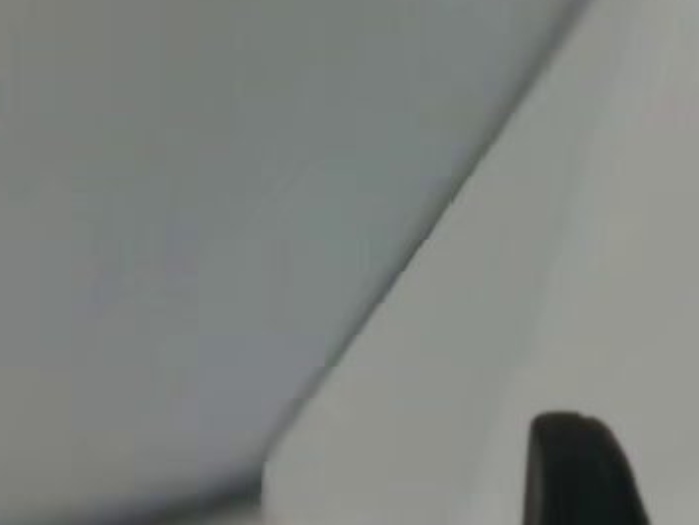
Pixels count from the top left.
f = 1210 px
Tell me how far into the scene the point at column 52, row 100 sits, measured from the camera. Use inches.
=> 15.1 inches
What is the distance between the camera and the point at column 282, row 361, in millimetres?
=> 623 millimetres
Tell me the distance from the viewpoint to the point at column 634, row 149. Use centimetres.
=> 51.9 centimetres
